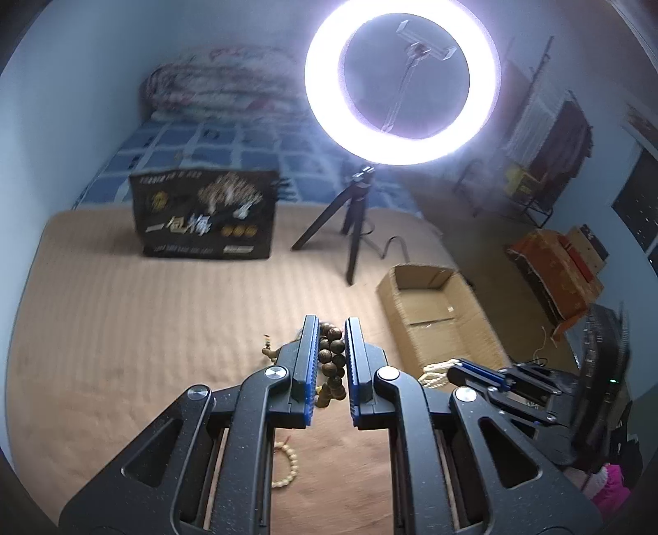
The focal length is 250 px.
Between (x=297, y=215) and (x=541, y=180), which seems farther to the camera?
(x=541, y=180)

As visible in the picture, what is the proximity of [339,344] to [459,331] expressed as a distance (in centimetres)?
41.7

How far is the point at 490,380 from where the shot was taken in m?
0.17

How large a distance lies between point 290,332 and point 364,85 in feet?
1.15

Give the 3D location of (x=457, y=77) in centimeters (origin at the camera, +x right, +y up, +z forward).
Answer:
(16.9, 24.0, 24.0)

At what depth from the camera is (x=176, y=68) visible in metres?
0.59

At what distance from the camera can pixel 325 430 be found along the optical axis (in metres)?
0.27

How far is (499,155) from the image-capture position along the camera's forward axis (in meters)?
1.49

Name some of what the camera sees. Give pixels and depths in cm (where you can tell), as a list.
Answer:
- black bag (205, 214): 35.6 cm
- ring light (401, 80)

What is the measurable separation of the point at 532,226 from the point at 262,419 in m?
3.19

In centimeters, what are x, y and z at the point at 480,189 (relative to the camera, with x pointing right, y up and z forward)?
(141.0, 65.8, 200.0)

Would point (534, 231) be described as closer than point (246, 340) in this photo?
No

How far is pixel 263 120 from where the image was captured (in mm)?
920

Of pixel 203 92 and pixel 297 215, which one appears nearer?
pixel 297 215

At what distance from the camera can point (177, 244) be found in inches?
14.32

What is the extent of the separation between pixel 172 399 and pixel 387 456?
0.939ft

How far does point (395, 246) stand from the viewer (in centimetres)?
56.6

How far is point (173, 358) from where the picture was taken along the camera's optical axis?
10.59 inches
